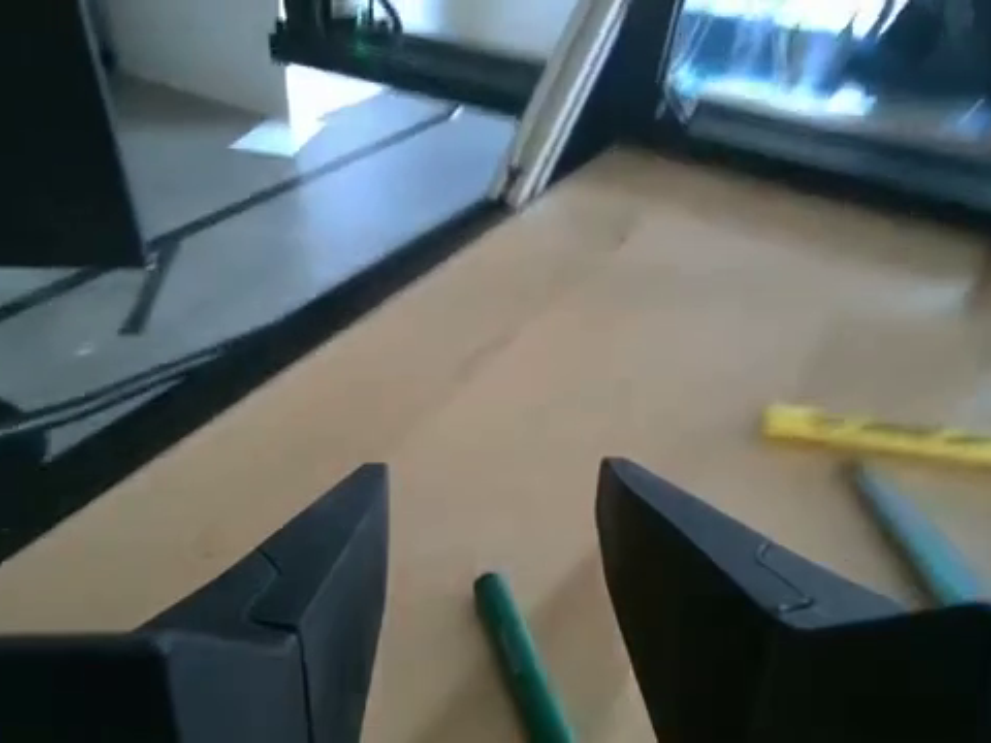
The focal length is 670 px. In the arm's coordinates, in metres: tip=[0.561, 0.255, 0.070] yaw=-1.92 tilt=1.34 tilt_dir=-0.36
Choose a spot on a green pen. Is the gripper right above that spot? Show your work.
Green pen: pixel (523, 659)
Where the gripper would land: (462, 677)
Error right in the image ≈ 0.013 m
Error up in the image ≈ 0.004 m
Image right, in the arm's axes = (cos(yaw), sin(yaw)) = (cos(-1.92), sin(-1.92)) = (-0.342, -0.940)
Image up, in the arm's axes = (-sin(yaw), cos(yaw)) = (0.940, -0.342)
Move = error right · image right + error up · image up = 0.013 · (-0.342, -0.940) + 0.004 · (0.940, -0.342) = (-0.001, -0.014) m
New position = tip + move = (0.561, 0.255) + (-0.001, -0.014) = (0.560, 0.241) m
Distance to move = √((-0.001)² + (-0.014)²) = 0.014 m
Lined up (within 0.02 m)? 0.014 < 0.02, so yes
